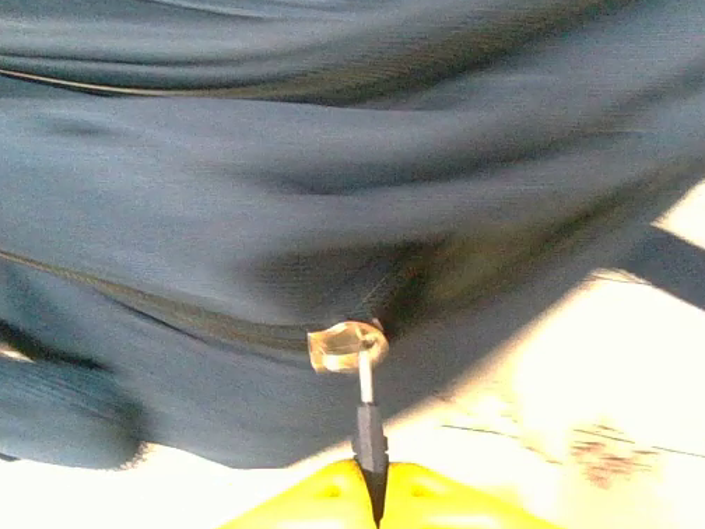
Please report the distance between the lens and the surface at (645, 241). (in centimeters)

That's 18.4 cm.

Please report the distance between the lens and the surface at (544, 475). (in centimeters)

That's 15.7 cm.

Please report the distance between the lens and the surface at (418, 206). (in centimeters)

That's 14.3 cm.

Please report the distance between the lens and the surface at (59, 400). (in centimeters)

That's 16.8 cm.

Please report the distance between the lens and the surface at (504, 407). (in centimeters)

That's 16.8 cm.

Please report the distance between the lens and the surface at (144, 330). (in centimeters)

That's 17.4 cm.

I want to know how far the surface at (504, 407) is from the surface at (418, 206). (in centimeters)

Around 7.1 cm.

